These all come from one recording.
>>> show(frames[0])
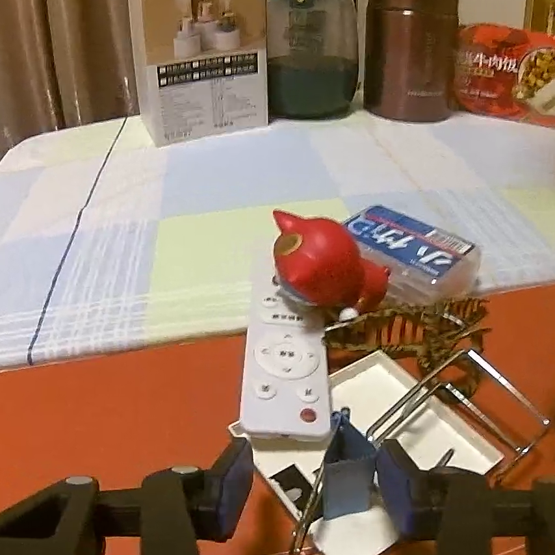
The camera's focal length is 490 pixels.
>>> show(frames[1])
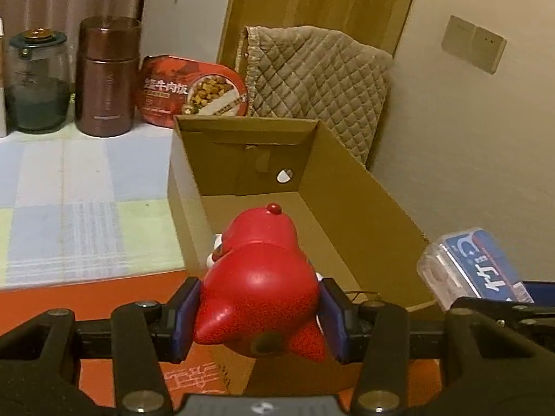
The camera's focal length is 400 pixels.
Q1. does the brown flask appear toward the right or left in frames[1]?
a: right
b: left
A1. b: left

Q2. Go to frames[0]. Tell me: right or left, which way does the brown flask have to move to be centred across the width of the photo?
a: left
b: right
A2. a: left

